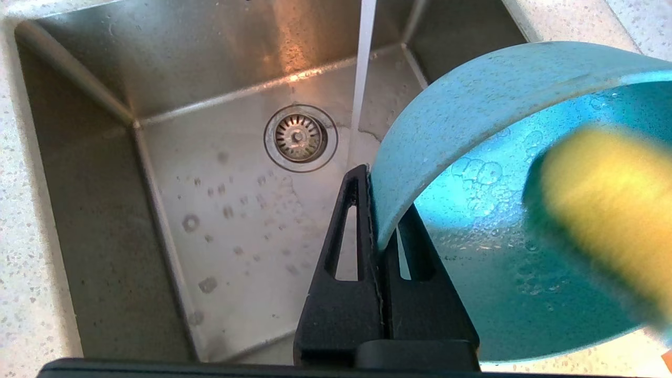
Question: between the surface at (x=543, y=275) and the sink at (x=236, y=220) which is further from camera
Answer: The sink at (x=236, y=220).

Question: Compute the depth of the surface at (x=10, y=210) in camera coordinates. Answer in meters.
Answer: Roughly 0.267 meters.

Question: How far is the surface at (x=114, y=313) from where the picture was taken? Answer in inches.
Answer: Roughly 12.6 inches.

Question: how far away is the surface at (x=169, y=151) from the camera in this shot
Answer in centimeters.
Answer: Roughly 51.5 centimeters.

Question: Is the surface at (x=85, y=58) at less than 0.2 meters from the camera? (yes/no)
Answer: No.

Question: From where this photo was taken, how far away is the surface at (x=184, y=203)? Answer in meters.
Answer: Roughly 0.499 meters.

